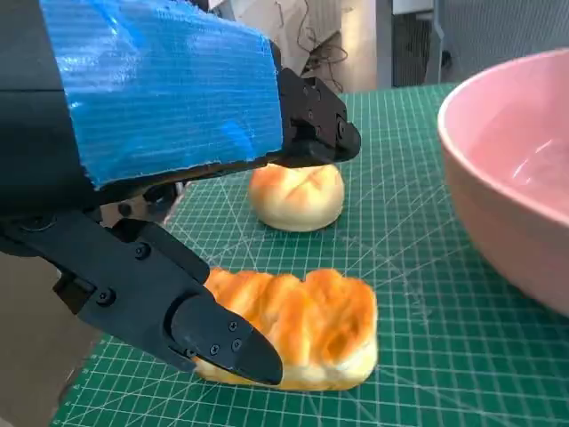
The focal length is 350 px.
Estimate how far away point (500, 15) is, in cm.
82.6
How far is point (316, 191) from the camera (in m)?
0.25
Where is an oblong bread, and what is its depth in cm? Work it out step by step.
Position in the image: (299, 324)
Endpoints: (291, 275), (291, 389)
Apparent size = 389 - 275 = 114 px
Real size: about 5.5 cm
Depth = focal length * real size / apparent size = 350 * 5.5 / 114 = 16.9 cm
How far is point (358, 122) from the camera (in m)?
0.39
